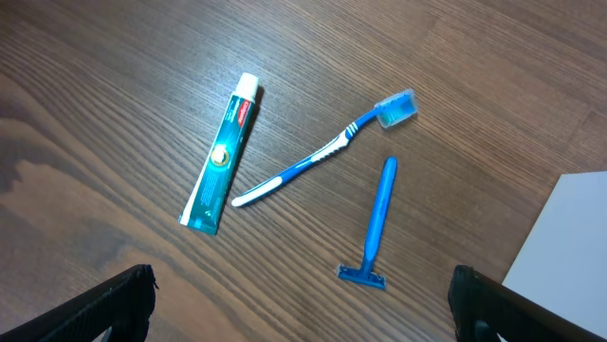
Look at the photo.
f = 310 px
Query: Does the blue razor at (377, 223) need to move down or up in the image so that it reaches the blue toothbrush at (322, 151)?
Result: Up.
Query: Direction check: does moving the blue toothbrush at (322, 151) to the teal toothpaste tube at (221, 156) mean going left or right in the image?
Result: Left.
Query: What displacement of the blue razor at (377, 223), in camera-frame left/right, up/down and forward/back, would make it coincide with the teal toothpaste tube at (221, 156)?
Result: 134 mm to the left, 57 mm up, 6 mm forward.
